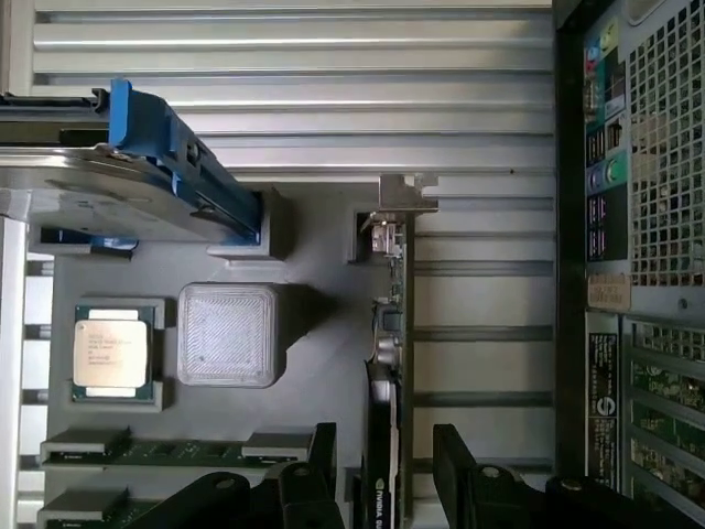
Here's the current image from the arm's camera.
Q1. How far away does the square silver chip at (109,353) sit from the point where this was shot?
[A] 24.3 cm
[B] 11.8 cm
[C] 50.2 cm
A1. A

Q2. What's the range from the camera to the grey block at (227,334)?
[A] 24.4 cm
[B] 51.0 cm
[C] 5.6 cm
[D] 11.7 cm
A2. D

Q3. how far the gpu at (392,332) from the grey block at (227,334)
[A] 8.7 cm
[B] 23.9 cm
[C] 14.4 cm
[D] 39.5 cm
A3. A

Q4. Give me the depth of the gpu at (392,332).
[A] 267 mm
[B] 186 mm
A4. B

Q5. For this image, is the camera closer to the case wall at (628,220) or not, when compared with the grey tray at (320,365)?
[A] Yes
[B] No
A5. A

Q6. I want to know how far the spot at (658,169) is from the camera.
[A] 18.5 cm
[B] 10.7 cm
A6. A

